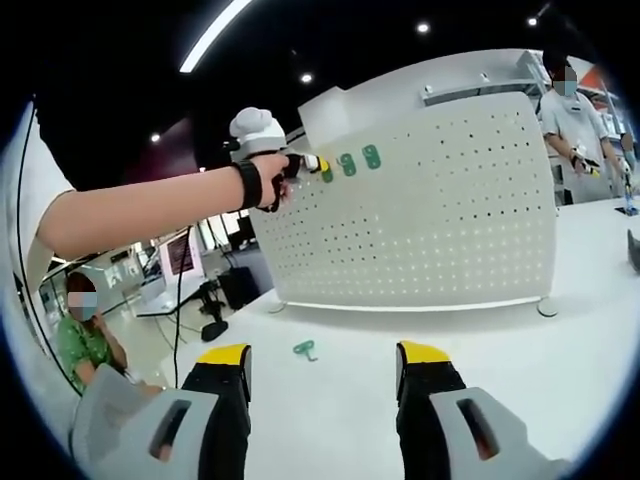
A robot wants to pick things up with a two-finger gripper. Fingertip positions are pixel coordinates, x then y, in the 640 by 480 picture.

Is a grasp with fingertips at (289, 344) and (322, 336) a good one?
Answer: No

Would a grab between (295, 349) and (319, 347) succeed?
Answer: No

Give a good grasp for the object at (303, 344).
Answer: [[288, 352], [323, 344]]

